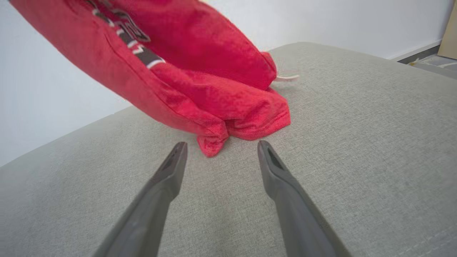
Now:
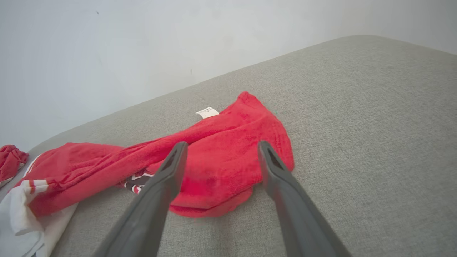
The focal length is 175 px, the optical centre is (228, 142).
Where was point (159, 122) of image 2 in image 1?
[116, 134]
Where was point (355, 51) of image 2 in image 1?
[288, 58]
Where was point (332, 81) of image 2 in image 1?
hidden
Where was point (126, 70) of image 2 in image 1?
[83, 87]
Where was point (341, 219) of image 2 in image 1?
[261, 192]
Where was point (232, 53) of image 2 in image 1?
hidden
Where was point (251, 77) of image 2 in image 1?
hidden
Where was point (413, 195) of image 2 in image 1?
[315, 166]
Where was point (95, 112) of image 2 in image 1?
[53, 132]
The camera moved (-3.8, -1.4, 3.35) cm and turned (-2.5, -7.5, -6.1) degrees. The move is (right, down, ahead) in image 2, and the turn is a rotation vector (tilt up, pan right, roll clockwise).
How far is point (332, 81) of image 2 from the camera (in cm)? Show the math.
Match in image 1: hidden, so can't triangulate
Depth by eye ≈ 25.4 cm
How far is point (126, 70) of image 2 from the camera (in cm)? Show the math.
Match in image 1: (83, 87)
Lens distortion: too large to triangulate
Depth by eye ≈ 60.5 cm
